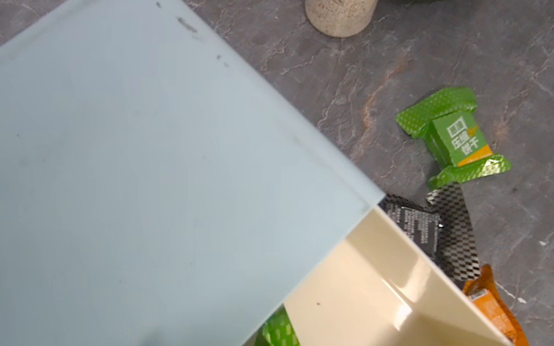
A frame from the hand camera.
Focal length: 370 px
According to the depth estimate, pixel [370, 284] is 16.5 centimeters from the camera.
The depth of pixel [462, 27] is 38.5 centimeters.
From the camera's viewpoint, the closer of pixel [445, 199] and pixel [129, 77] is pixel [129, 77].
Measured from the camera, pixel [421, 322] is 16.2 centimeters away.
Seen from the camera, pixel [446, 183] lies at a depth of 31.1 centimeters.
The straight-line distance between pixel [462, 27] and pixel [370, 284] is 30.6 centimeters.
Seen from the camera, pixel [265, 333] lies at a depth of 13.4 centimeters.
